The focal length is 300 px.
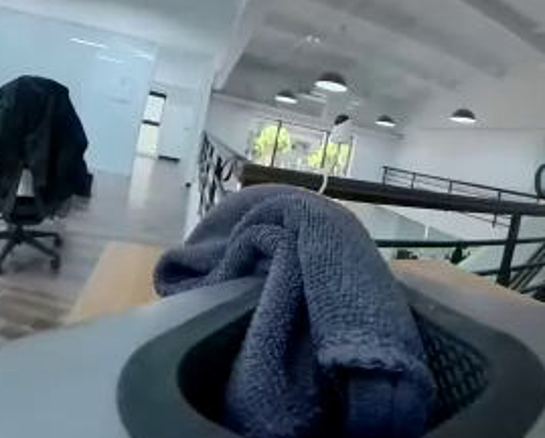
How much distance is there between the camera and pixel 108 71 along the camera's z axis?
4.503m

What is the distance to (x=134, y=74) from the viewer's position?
470.5 centimetres

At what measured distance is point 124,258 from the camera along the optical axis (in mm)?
817

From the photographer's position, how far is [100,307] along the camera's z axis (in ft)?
1.964

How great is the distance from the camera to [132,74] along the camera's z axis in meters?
4.691

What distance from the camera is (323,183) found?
3.728 ft

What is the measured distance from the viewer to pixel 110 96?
4.611 m
